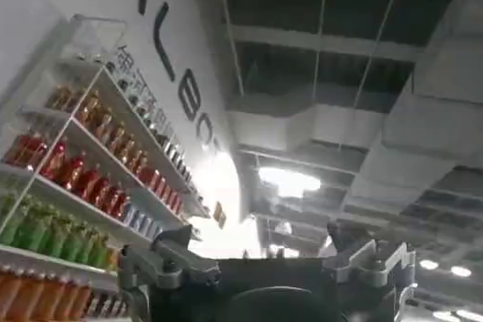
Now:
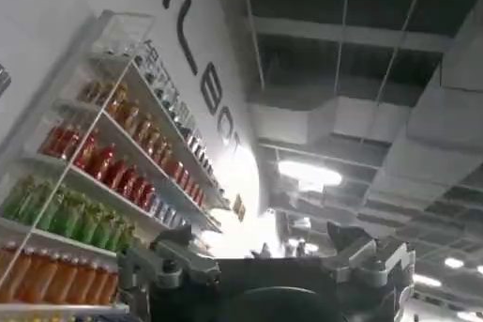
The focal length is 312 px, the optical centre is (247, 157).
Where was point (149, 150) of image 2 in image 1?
[123, 158]
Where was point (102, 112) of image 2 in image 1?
[71, 119]
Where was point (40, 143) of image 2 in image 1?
[3, 152]
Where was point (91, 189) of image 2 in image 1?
[59, 199]
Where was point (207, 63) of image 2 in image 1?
[185, 70]
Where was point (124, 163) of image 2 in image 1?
[96, 172]
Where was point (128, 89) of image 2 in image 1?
[99, 96]
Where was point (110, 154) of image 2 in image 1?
[80, 163]
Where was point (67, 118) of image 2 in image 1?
[34, 126]
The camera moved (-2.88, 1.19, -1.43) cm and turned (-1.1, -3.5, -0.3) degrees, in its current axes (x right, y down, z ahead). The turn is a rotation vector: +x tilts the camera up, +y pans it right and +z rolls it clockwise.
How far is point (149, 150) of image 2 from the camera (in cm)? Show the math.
Same point in image 1: (123, 158)
Lens distortion: small
Without the rotation = (123, 158) rotated by (1.1, 3.5, 0.3) degrees = (145, 151)
Shift in x = 145 - 149 = -4 px, too small to triangulate
Depth ≈ 200.8 cm
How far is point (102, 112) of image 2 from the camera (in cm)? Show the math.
Same point in image 1: (71, 119)
Lens distortion: small
Without the rotation = (71, 119) rotated by (1.1, 3.5, 0.3) degrees = (95, 113)
Shift in x = 95 - 102 = -7 px, too small to triangulate
Depth ≈ 148.1 cm
